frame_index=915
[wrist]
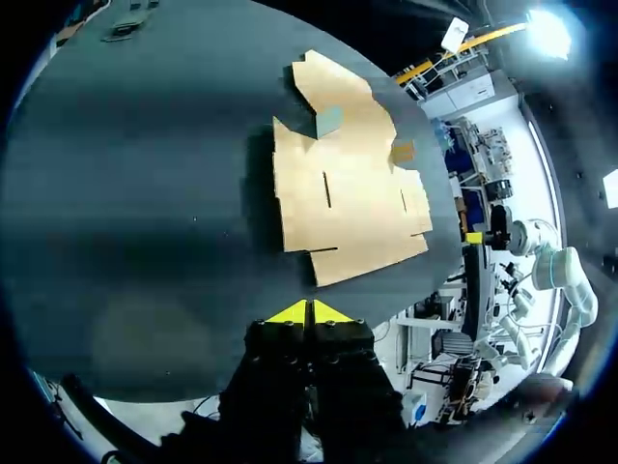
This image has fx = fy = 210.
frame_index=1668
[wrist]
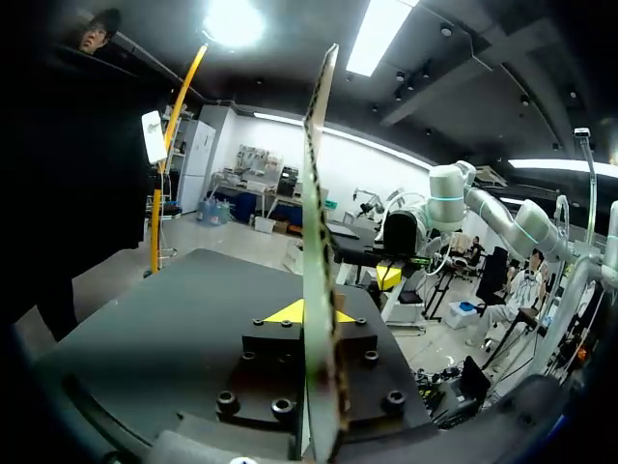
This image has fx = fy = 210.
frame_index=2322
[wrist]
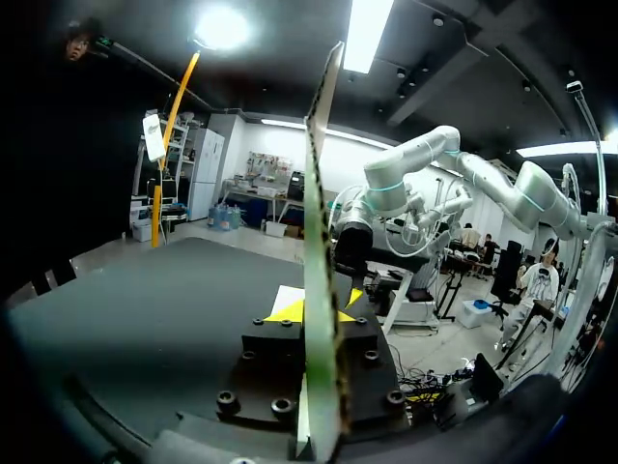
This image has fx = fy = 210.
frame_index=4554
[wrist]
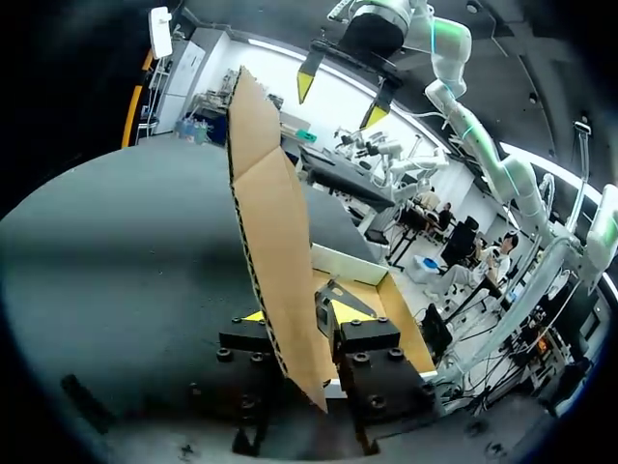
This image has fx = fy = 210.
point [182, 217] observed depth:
0.259 meters
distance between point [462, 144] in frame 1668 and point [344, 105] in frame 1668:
3.159 meters
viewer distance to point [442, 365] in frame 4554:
0.791 meters
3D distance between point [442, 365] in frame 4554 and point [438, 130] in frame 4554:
5.523 meters
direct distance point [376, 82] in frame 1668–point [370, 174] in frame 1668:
2.380 meters
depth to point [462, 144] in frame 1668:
3.801 meters
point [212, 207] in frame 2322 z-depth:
3.671 meters
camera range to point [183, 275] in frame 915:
0.135 meters
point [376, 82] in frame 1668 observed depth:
2.910 meters
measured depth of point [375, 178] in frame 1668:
4.890 meters
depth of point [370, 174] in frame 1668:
4.869 meters
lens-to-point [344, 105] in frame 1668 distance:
4.204 meters
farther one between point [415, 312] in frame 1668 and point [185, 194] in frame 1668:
point [185, 194] in frame 1668
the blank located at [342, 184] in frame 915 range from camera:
0.257 meters
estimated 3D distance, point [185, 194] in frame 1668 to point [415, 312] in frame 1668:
4.150 meters
